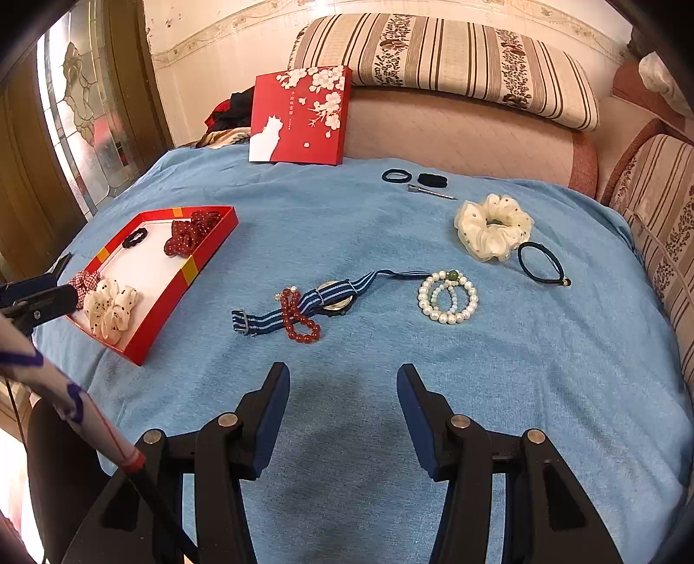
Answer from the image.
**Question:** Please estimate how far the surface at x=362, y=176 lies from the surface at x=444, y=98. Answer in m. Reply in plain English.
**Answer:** 0.276 m

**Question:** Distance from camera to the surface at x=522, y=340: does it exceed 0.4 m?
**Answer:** No.

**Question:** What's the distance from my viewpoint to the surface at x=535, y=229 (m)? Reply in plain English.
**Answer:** I'd say 0.330 m.

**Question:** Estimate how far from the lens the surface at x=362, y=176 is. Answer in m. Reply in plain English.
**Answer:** 0.460 m, roughly.

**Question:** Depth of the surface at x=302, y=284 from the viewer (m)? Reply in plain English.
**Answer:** About 0.286 m.

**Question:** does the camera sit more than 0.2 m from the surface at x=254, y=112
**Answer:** Yes.

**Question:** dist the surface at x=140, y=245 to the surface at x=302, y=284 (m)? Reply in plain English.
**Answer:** Around 0.331 m.

